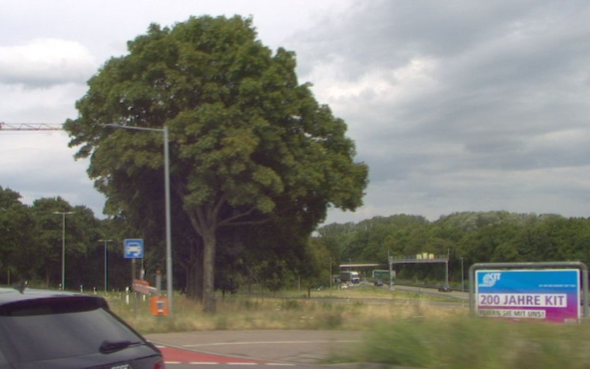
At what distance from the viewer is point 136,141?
24.2 metres

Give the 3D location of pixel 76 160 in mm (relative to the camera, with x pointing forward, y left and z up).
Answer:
(29657, 10421, 1210)

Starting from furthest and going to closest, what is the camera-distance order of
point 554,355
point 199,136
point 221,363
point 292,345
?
point 199,136
point 292,345
point 221,363
point 554,355

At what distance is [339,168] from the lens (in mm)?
26602

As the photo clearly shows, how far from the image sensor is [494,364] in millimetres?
9923

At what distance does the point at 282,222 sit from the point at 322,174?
7.86 m

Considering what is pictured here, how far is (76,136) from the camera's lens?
94.8 ft

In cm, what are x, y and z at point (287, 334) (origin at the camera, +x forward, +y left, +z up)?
(1654, 18, -373)

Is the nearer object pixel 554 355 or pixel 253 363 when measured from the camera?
pixel 554 355

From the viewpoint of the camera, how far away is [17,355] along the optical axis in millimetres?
3201

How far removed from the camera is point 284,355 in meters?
13.0

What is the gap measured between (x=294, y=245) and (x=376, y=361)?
861 inches

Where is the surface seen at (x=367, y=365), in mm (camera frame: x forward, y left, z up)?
(10793, -1209, -2912)

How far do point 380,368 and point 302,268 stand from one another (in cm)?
2566

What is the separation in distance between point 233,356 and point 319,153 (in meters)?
13.5

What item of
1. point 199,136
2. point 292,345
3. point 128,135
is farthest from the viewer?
point 199,136

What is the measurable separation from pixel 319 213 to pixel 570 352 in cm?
2078

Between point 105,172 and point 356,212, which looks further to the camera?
point 356,212

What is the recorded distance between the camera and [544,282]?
54.4m

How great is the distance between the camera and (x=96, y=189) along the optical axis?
2772 centimetres

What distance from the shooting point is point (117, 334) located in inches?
149

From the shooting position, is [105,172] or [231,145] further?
[105,172]

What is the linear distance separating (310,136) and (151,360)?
24.6 metres
